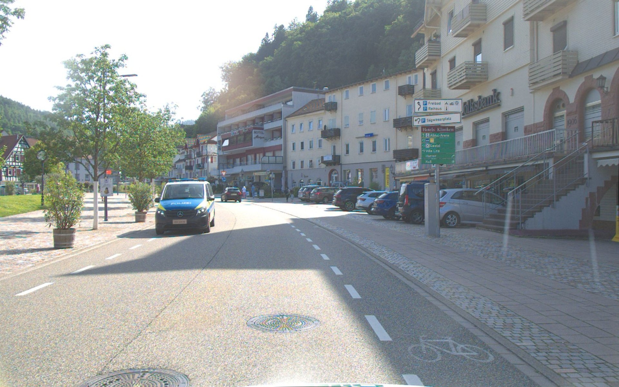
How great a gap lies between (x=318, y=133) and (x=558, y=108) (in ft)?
182

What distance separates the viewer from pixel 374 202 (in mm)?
27173

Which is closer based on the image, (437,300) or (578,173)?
(437,300)

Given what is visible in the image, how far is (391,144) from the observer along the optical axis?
66136 mm

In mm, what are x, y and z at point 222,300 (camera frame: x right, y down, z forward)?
(-1271, 1453, 7187)

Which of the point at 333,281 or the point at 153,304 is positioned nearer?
the point at 153,304

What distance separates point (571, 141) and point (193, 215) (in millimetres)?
14654

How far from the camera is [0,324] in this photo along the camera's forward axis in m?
6.17

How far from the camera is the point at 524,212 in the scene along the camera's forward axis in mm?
18049

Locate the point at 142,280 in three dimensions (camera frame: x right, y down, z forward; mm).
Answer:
(-2995, 1494, 9085)

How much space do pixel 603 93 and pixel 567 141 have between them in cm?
277

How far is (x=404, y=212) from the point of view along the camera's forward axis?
77.8 feet

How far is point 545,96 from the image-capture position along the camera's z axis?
2511cm

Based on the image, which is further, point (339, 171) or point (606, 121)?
point (339, 171)

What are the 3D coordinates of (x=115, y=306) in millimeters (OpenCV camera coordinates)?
(-2643, 1468, 6925)

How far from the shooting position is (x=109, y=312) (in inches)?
261

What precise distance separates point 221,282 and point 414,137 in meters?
56.3

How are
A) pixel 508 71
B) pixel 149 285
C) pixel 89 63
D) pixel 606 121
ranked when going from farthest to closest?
pixel 508 71, pixel 89 63, pixel 606 121, pixel 149 285

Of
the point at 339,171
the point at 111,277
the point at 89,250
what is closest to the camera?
the point at 111,277

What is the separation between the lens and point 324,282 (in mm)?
8803

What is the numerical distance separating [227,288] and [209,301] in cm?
98

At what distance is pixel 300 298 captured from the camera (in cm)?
753

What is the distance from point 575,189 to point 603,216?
4.33 m
